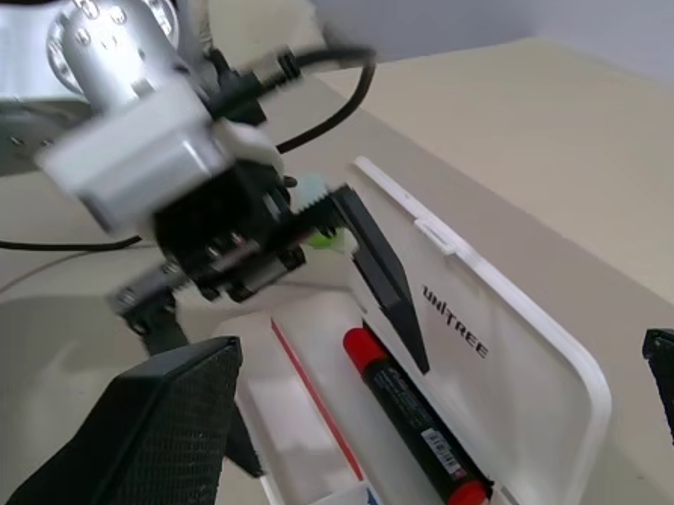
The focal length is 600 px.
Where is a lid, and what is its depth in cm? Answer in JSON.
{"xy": [517, 389], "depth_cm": 23.0}
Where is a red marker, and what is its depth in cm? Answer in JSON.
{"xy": [446, 464], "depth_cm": 24.9}
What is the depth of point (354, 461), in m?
0.271
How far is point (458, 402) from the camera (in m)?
0.285
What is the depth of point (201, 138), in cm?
16.1
